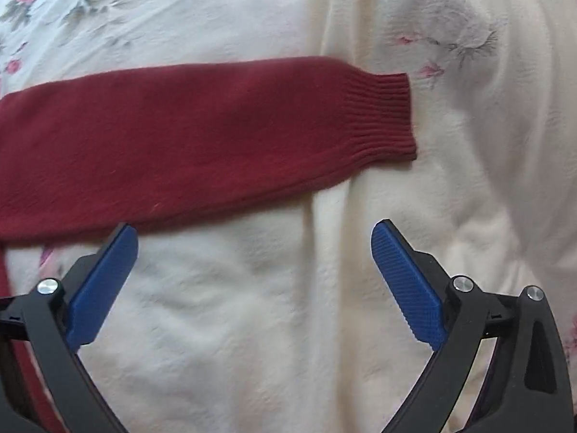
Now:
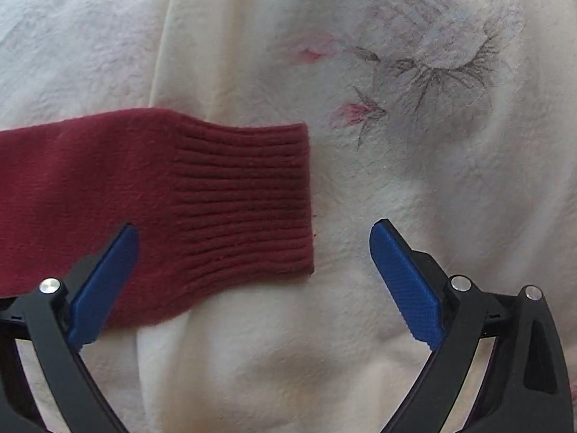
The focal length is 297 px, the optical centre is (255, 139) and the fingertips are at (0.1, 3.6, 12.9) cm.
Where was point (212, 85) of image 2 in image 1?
[353, 52]
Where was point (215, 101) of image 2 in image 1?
[355, 61]
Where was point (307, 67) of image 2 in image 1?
[404, 46]
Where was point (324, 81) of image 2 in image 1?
[412, 54]
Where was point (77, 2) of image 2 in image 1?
out of view
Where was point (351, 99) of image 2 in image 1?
[426, 64]
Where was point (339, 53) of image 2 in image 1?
[419, 40]
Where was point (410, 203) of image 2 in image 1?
[461, 123]
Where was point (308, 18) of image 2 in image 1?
[403, 21]
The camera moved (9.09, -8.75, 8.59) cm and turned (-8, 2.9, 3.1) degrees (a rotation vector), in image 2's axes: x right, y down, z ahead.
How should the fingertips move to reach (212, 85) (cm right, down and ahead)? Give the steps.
Match in image 1: (353, 52)
Lens distortion: too large to triangulate
Depth ≈ 14.1 cm
Right of the camera = (x - centre x) × depth / focal length = (212 - 255) × 14.1 / 297 = -2.0 cm
Down from the camera = (y - centre y) × depth / focal length = (85 - 139) × 14.1 / 297 = -2.6 cm
From the fingertips = (right, down, depth) - fingertips = (-2.0, -2.6, 14.1) - (0.1, 3.6, 12.9) = (-2.1, -6.2, 1.2) cm
Between the fingers? no
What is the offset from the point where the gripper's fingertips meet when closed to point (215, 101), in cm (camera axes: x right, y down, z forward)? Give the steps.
Match in image 1: (355, 61)
Lens distortion: too large to triangulate
Depth ≈ 14.1 cm
Right of the camera = (x - centre x) × depth / focal length = (215 - 255) × 14.1 / 297 = -1.9 cm
Down from the camera = (y - centre y) × depth / focal length = (101 - 139) × 14.1 / 297 = -1.8 cm
From the fingertips = (right, down, depth) - fingertips = (-1.9, -1.8, 14.1) - (0.1, 3.6, 12.9) = (-2.0, -5.4, 1.2) cm
Between the fingers? no
